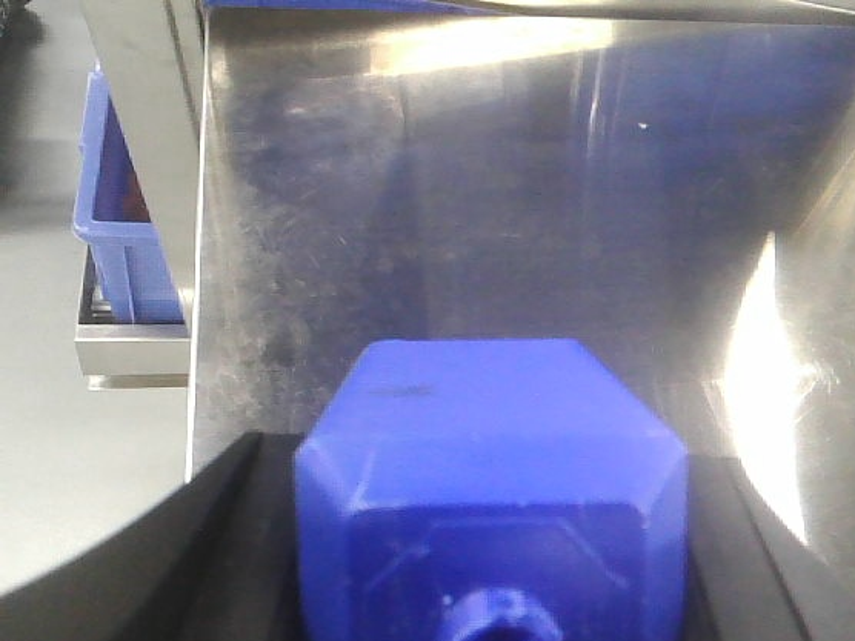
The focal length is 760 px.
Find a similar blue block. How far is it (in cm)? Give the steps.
Pixel: (494, 492)
Edge pixels: (299, 538), (683, 538)
Apparent span = 683 - 299 = 384 px
True span: about 4.2 cm
Depth = focal length * true span / apparent span = 760 * 4.2 / 384 = 8.3 cm
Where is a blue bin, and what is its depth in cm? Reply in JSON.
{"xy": [111, 222], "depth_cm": 75.8}
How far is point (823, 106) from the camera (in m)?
0.519
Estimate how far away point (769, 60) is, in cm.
54.1
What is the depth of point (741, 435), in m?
0.351
